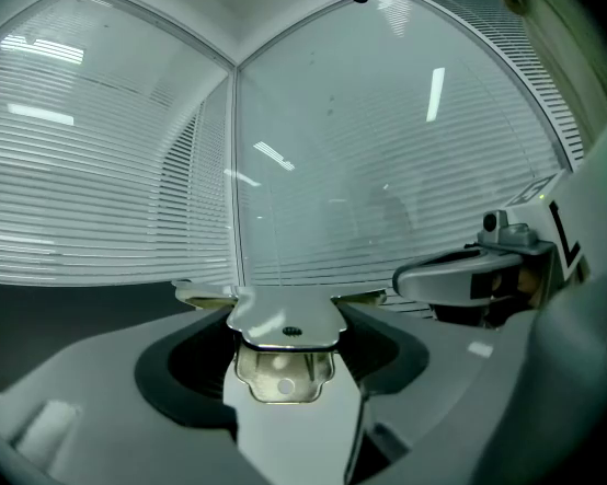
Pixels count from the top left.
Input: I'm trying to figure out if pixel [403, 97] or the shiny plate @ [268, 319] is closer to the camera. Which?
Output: shiny plate @ [268, 319]
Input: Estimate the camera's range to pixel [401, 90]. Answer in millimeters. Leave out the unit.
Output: 300
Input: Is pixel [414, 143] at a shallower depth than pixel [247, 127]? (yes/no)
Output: Yes
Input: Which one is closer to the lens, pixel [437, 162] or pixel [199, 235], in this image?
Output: pixel [437, 162]
